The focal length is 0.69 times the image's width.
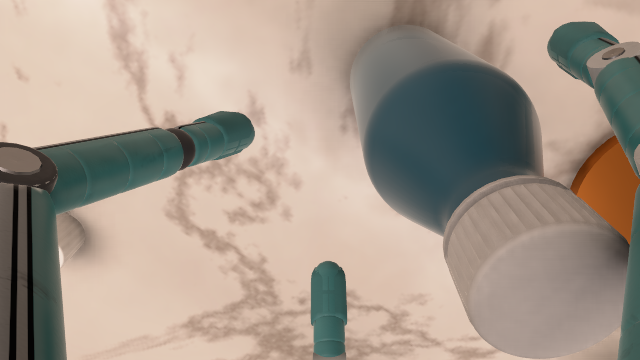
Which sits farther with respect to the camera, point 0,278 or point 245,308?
point 245,308

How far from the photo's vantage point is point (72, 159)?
94mm

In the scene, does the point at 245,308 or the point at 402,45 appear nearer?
the point at 402,45

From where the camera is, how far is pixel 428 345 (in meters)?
0.32

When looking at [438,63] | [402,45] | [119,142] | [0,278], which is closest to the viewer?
[0,278]

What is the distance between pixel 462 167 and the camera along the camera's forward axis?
105mm

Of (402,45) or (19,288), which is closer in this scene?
(19,288)

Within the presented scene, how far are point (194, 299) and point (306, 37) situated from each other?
188 millimetres

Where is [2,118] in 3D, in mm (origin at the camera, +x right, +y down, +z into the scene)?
(-179, -35, 253)

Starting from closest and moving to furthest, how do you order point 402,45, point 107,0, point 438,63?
1. point 438,63
2. point 402,45
3. point 107,0

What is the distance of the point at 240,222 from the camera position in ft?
0.92

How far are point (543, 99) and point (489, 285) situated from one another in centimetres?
20.3

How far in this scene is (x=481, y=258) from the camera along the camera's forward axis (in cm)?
7.7

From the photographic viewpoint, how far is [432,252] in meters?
0.29

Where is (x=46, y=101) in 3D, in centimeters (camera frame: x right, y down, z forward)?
(-15.2, -4.4, 24.9)

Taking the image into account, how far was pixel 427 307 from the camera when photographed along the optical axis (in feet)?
1.00

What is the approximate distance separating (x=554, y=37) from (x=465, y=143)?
7.2 centimetres

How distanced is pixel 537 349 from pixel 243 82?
19.9 centimetres

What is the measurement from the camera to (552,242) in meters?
0.07

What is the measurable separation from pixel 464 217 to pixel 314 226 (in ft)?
0.64

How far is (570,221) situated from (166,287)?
27.8 centimetres

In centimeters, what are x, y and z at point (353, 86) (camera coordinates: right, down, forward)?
(1.6, -4.4, 20.9)

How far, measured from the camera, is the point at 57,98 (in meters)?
0.25
